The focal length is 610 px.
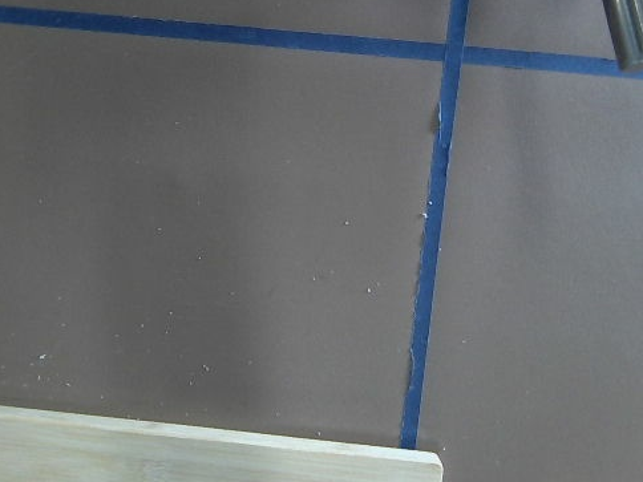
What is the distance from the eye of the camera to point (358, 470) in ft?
1.224

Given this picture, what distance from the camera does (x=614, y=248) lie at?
0.373 m

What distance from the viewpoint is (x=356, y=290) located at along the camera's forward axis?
374 millimetres

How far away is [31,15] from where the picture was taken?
35.3cm

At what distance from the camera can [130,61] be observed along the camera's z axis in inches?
14.04

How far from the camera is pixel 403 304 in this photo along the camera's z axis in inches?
14.78

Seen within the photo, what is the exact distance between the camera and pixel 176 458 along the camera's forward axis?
1.213 feet

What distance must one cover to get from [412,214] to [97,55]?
21.0 centimetres

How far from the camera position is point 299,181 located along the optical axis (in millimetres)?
366

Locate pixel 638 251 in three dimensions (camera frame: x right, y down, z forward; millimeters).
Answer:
(188, 6, 374)

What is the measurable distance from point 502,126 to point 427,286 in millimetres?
104

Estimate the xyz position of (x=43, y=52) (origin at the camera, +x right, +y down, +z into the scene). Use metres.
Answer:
(-0.165, -0.112, 0.355)

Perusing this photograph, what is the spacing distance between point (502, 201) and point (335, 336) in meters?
0.129

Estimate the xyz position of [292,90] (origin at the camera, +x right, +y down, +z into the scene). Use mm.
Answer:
(-17, -89, 360)

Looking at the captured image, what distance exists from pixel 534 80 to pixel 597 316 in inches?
5.75

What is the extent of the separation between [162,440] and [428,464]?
16.0 centimetres

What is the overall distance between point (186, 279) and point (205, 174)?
65 millimetres

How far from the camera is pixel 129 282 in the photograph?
14.65 inches
